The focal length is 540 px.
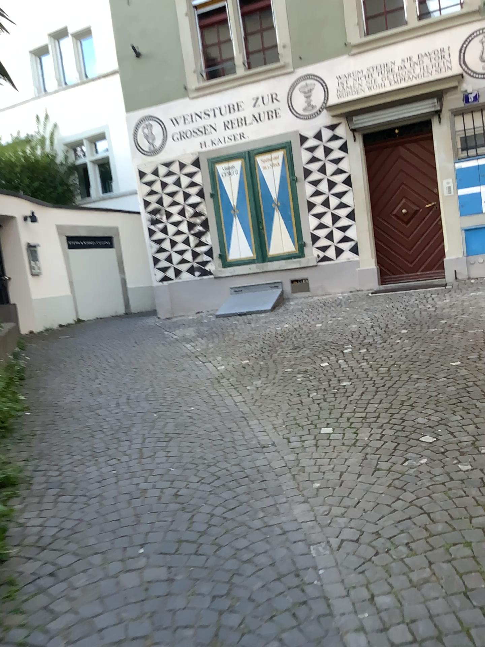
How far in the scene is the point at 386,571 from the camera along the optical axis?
1.96 meters

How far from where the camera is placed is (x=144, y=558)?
2176 millimetres

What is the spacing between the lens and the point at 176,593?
195cm

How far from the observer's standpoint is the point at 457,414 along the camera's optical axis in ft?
10.6

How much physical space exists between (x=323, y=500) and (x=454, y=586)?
2.54ft

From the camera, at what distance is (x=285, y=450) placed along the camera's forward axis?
3180mm

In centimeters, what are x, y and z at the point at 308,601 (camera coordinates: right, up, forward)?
(23, -99, 187)

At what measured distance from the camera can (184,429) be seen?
12.1 feet

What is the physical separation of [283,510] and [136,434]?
1.46m

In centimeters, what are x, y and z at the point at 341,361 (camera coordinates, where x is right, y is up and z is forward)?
(92, -41, 494)

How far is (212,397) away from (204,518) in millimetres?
1991

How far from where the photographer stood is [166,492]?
2738 millimetres

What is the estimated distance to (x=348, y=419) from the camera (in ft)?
11.4

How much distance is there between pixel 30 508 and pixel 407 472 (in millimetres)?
1861

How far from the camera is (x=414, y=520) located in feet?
7.34

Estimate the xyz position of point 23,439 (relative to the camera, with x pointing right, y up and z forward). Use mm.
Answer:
(-1480, -835, 3641)
